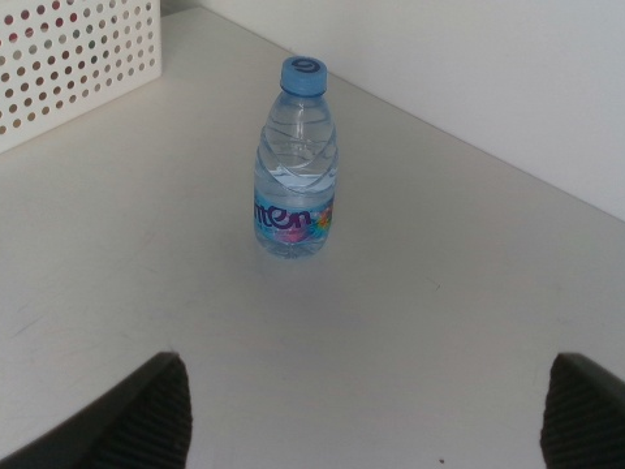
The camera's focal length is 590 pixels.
So how far away from us is the blue cap at (304, 69) in this picture, in inches? A rough figure will do. Return JSON.
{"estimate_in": 16}

